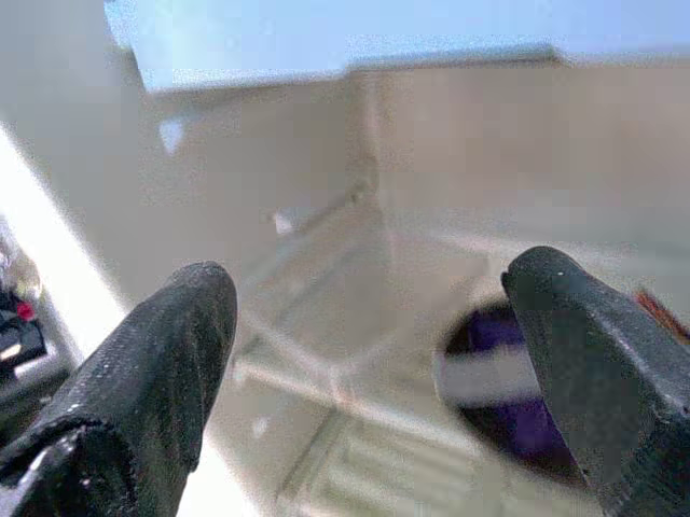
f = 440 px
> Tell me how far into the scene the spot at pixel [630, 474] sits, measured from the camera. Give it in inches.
approx. 2.5 inches
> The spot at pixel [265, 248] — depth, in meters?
approx. 0.368 meters
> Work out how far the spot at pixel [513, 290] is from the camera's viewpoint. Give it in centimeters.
approx. 10.1 centimeters
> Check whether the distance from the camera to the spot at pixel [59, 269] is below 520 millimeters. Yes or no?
yes
